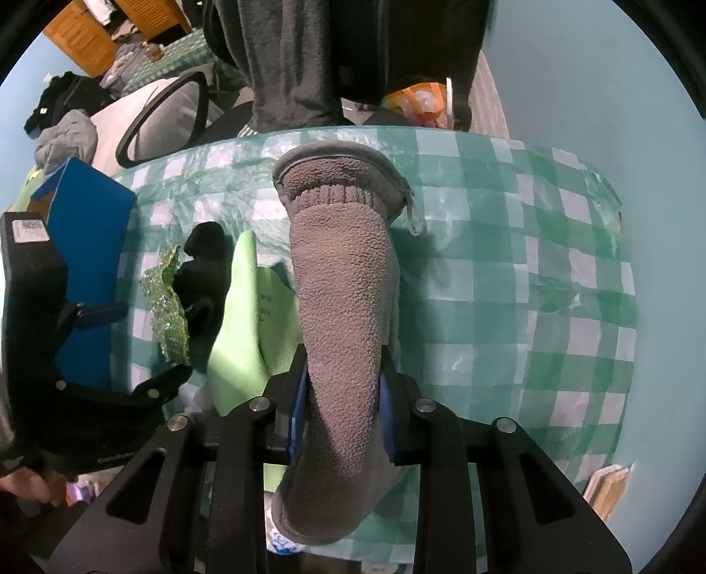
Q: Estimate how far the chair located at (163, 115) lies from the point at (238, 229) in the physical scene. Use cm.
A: They're about 105.4 cm apart.
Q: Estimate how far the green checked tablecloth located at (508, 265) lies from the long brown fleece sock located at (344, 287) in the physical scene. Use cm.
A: They're about 14.4 cm apart.
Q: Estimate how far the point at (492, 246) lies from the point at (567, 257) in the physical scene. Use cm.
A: They're about 7.5 cm apart.
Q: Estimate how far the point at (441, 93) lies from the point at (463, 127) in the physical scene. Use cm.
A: They're about 26.9 cm apart.
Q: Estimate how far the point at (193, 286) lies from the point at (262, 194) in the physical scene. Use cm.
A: They're about 9.7 cm apart.
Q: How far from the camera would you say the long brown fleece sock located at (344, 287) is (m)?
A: The long brown fleece sock located at (344, 287) sits about 0.107 m away.
